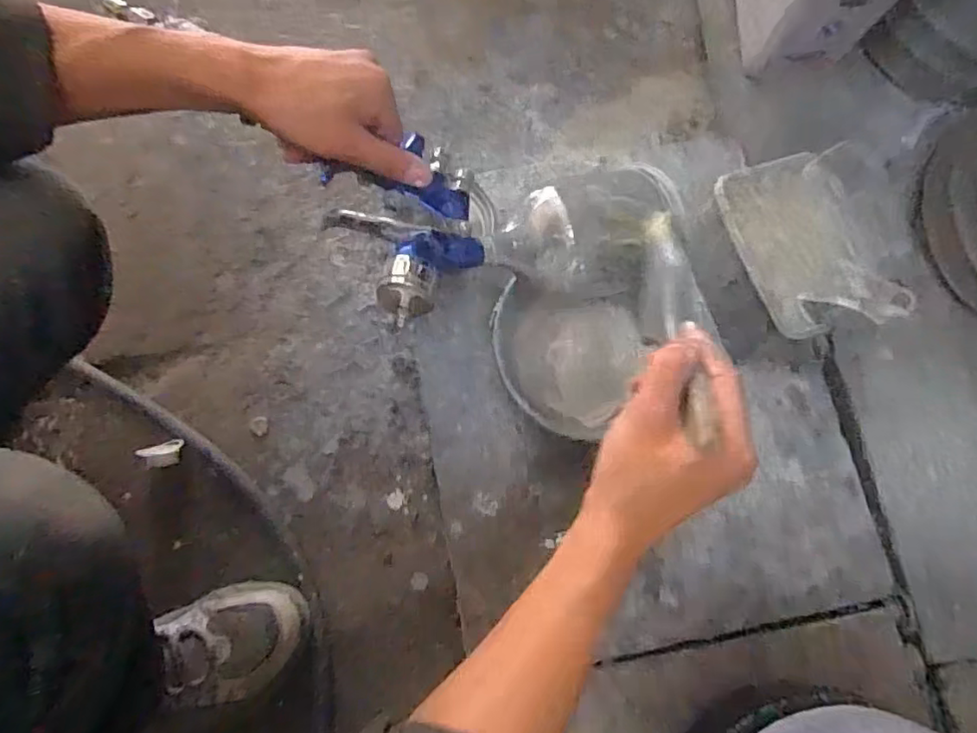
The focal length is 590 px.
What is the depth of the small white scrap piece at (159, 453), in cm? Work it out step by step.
Opposite edges: (135, 456), (185, 442)
True size ≈ 5.3 cm
Apparent size = √((185 − 135)² + (456 − 442)²) = 52 px
Distance = focal length × true size ÷ apparent size = 590 × 5.3 ÷ 52 = 60.1 cm
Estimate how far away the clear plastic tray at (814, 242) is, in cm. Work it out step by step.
Opposite edges: (765, 161), (825, 332)
True size ≈ 14.9 cm
Apparent size = √((825 − 765)² + (332 − 161)²) = 181 px
Distance = focal length × true size ÷ apparent size = 590 × 14.9 ÷ 181 = 48.6 cm
